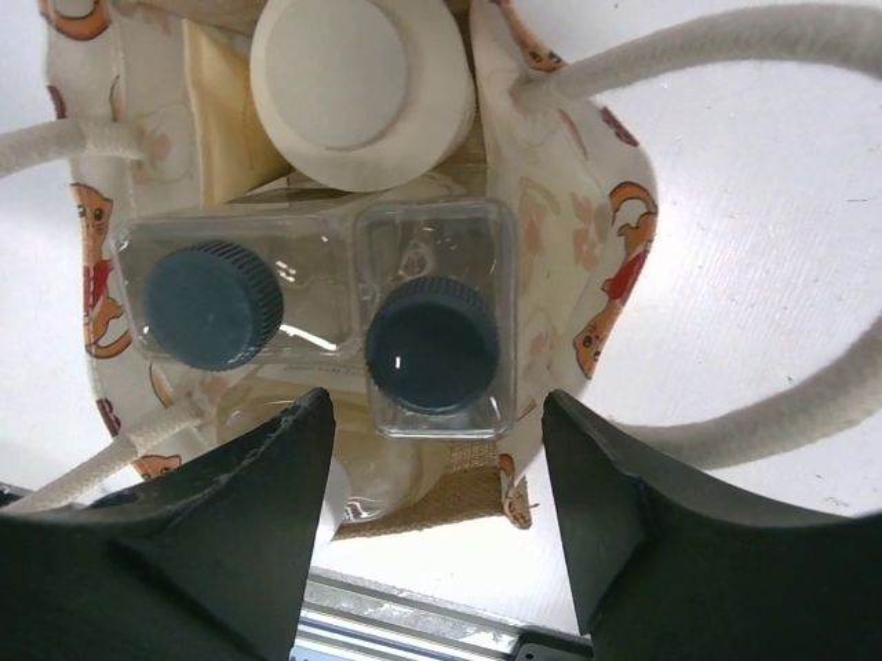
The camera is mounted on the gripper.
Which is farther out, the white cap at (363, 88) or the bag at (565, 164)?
The bag is more distant.

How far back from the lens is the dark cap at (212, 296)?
141 mm, roughly.

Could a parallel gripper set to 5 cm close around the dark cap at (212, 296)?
yep

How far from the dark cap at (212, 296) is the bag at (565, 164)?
Somewhere around 123 mm.

